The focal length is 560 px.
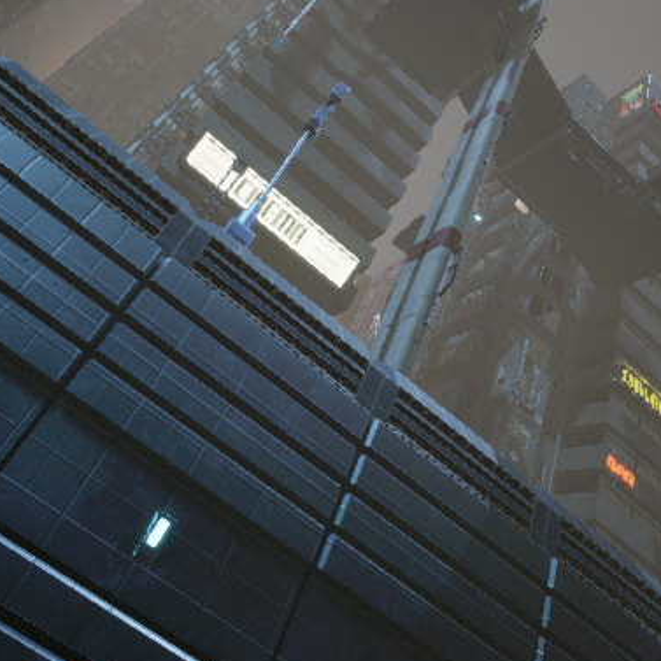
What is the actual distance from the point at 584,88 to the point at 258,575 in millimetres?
54647

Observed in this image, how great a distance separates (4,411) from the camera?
896 centimetres

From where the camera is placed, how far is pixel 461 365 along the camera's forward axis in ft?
120

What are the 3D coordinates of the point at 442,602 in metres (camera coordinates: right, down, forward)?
(2.25, 5.75, 12.92)

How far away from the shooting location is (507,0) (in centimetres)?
3232

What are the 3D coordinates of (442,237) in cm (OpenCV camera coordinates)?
(396, -351, 2140)

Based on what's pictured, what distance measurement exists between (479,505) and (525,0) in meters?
30.5

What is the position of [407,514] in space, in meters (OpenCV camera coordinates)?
(1.57, 4.00, 13.06)

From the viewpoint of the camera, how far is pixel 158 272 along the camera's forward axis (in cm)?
1118

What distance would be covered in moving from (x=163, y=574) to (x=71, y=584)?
5.37 feet

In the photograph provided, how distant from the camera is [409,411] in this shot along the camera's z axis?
14.6 m

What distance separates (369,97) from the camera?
3653 centimetres

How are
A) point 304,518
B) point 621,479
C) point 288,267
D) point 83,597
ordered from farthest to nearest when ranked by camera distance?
point 621,479, point 288,267, point 304,518, point 83,597

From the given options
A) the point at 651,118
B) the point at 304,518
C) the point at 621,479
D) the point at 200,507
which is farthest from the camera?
the point at 651,118

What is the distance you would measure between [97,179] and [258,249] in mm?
17179

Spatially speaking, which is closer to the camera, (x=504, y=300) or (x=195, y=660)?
(x=195, y=660)

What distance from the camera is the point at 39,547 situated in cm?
882

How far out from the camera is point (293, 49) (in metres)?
33.3

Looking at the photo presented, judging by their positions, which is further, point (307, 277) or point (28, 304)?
point (307, 277)

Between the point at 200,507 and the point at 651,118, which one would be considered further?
the point at 651,118

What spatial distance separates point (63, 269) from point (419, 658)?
10683mm

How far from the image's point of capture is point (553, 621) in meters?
14.6

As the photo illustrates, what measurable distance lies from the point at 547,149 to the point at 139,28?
5024 cm
